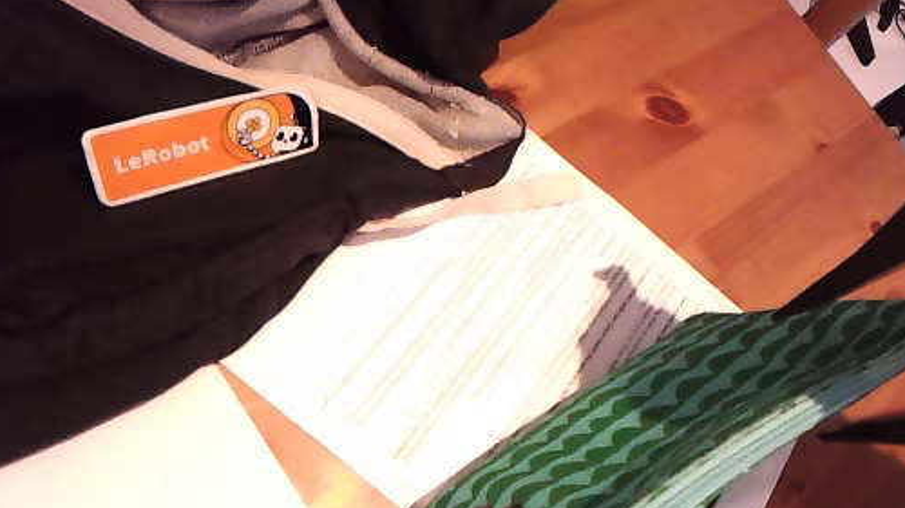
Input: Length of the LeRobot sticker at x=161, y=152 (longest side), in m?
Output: 0.100 m, roughly.
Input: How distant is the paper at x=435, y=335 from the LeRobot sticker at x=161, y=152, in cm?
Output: Close to 14.1 cm.
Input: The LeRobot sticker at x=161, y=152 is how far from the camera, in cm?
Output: That's 34.6 cm.
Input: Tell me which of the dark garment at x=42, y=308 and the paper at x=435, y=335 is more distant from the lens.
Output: The paper is the more distant one.
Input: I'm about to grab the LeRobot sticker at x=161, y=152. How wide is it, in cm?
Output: About 3.2 cm.
